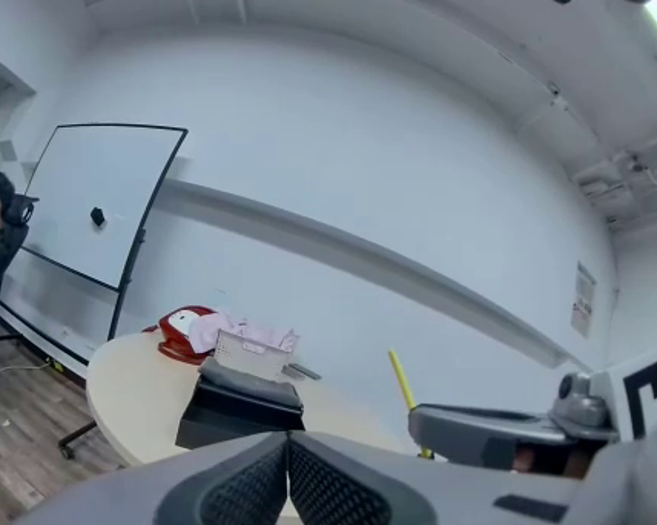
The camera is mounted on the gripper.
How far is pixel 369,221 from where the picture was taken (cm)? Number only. 119.9
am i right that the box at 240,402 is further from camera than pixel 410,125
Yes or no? No.
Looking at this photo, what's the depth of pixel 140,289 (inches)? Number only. 41.6
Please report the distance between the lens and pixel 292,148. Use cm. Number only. 121.6
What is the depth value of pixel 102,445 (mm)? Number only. 550
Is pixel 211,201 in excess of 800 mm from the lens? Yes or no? Yes.
